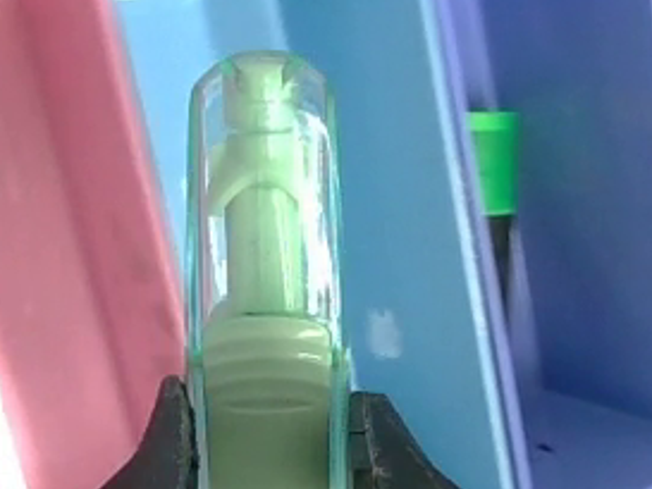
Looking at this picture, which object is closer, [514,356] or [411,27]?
[411,27]

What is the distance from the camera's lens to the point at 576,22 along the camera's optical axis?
271 millimetres

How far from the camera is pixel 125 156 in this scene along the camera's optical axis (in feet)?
0.619

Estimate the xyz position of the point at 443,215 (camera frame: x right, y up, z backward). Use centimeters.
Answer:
(2.8, 0.7, -22.8)

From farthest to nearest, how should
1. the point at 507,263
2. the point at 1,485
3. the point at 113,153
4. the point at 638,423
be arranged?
the point at 507,263
the point at 638,423
the point at 1,485
the point at 113,153

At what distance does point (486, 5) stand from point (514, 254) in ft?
0.266

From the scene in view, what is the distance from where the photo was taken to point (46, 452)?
25.0 centimetres

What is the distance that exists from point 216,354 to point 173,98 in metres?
0.140

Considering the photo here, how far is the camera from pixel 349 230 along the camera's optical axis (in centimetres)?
25.5

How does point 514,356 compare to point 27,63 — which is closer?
point 27,63

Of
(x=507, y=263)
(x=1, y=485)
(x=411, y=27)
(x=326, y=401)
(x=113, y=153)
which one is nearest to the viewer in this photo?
(x=326, y=401)

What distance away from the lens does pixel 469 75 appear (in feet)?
1.004

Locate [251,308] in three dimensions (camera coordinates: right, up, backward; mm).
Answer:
(-11, -9, -135)

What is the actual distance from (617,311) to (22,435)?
0.179 meters

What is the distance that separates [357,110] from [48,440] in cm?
12.0

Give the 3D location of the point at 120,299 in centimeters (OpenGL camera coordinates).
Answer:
(-5.2, -1.4, -23.7)

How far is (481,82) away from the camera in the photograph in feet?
1.009

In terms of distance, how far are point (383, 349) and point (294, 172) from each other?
4.97 inches

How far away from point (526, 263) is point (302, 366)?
198 mm

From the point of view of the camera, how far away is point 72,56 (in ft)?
0.668

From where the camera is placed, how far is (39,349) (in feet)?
0.809

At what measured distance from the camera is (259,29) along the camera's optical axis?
0.267 metres
